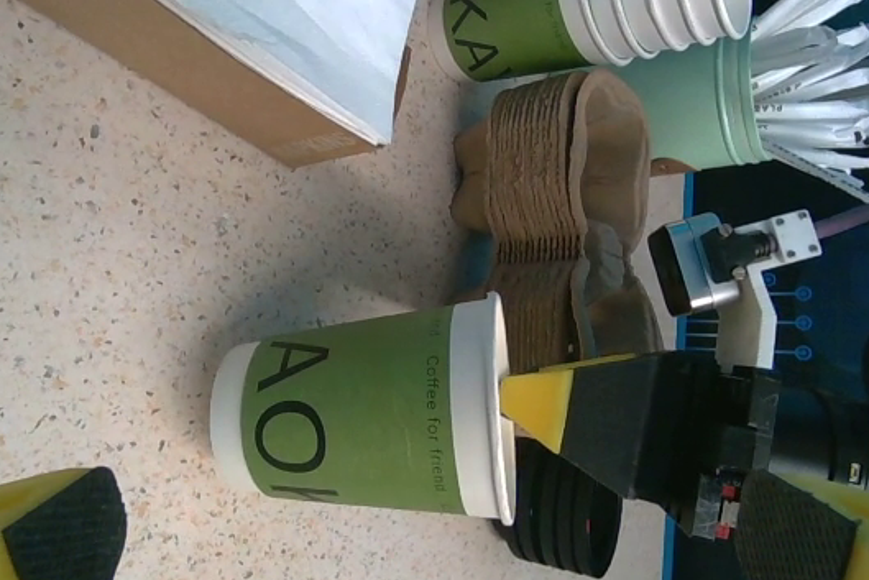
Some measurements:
Operator check: the cup seen at (375, 413) left or right of TCP? Tell me briefly.

From what I can see, left.

How far forward of the tool tip is the cup seen at (375, 413), along the tool axis (centimeters)? Tell me briefly.

10.7 cm in the pointing direction.

